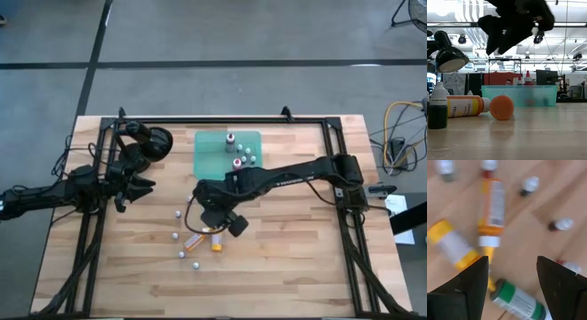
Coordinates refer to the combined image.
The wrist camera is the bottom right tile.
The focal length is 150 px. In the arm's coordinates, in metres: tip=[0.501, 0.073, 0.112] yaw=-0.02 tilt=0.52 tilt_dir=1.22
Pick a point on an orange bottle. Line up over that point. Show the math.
Orange bottle: pixel (492, 204)
Going straight down, the gripper lands at: (495, 262)
Gap right in the picture ≈ -0.012 m
Gap up in the picture ≈ 0.076 m
Picture right, in the arm's axes = (cos(yaw), sin(yaw)) = (cos(-0.02), sin(-0.02)) = (1.000, -0.020)
Picture up, in the arm's axes = (-sin(yaw), cos(yaw)) = (0.020, 1.000)
Move = gap right × picture right + gap up × picture up = -0.012 × (1.000, -0.020) + 0.076 × (0.020, 1.000) = (-0.010, 0.076) m
New position = tip + move = (0.501, 0.073) + (-0.010, 0.076) = (0.491, 0.149) m
Distance to move = √((-0.010)² + 0.076²) = 0.077 m
Already lined up (within 0.02 m)? 0.077 ≥ 0.02, so no
